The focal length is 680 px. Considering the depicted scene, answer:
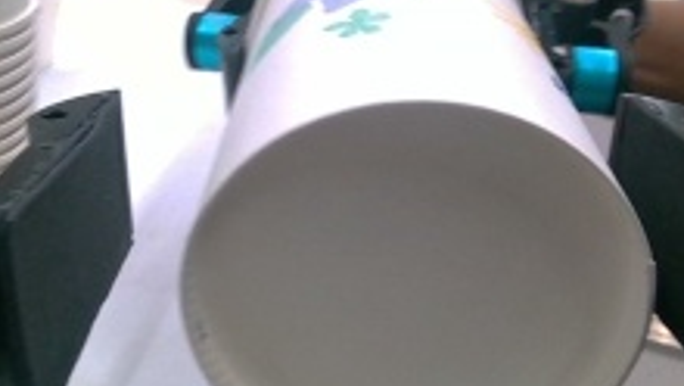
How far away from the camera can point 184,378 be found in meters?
0.217

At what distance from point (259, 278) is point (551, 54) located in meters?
0.101

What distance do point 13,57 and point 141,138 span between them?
0.136 metres

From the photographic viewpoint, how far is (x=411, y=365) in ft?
0.284

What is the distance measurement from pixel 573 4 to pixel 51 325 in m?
0.139

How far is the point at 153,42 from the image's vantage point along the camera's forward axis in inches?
16.97

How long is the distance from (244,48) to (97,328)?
0.119 metres

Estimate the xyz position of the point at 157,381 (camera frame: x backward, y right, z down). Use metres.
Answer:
(-0.214, -0.058, 0.058)

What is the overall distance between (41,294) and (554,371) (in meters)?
0.062

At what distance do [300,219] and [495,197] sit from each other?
0.74 inches

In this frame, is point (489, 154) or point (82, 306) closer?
point (489, 154)

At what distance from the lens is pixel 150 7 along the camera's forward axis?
1.589 ft

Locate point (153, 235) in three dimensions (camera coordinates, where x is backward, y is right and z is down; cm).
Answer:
(-27.1, -7.6, 1.7)

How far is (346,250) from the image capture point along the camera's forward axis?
70 mm

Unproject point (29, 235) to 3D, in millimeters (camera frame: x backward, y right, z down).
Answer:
(-73, -35, 5)

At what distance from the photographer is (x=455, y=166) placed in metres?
0.067

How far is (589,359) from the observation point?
8.5cm

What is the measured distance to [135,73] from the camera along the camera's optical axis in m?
0.388

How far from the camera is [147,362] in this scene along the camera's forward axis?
0.719ft
